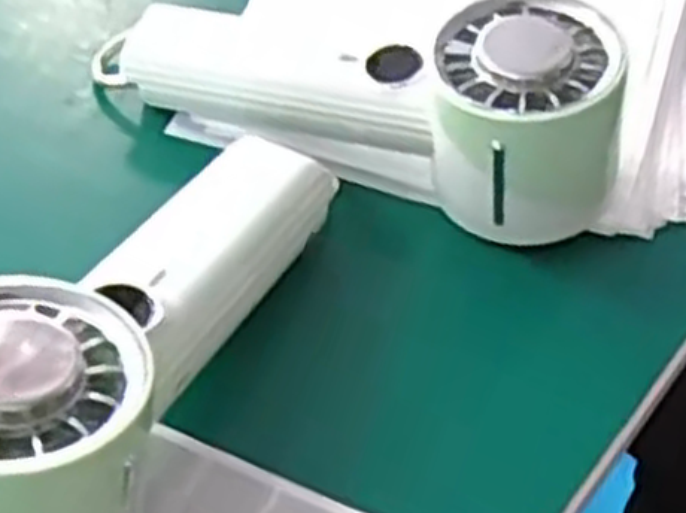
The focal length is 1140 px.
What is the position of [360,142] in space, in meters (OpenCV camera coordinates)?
(0.006, -0.040, 0.396)

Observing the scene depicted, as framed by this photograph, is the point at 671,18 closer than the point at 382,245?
No

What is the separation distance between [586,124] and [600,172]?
2.3 centimetres

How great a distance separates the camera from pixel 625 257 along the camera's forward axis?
15.55 inches

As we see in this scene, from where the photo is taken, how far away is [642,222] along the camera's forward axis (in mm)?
402

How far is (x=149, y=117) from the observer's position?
42.0 centimetres

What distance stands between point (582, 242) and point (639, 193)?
33mm

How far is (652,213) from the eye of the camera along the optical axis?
406mm

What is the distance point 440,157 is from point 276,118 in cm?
6.1

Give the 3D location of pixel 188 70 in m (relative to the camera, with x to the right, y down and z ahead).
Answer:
(-0.055, -0.066, 0.398)

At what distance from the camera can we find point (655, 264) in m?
0.396

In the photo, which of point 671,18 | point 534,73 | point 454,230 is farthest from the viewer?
point 671,18

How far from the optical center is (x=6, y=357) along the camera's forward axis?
10.13 inches

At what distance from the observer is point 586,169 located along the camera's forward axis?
36.5 centimetres

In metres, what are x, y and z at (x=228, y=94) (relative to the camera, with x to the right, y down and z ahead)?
(-0.040, -0.057, 0.395)

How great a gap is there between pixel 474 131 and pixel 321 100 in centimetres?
6.0

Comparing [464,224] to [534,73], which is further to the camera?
[464,224]

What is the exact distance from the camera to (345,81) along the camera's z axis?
0.383 m

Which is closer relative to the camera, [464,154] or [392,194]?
[464,154]

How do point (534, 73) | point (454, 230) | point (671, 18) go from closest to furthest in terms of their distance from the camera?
point (534, 73) < point (454, 230) < point (671, 18)

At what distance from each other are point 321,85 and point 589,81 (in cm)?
8.9

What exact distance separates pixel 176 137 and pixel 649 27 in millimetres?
225

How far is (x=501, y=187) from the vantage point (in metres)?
0.366
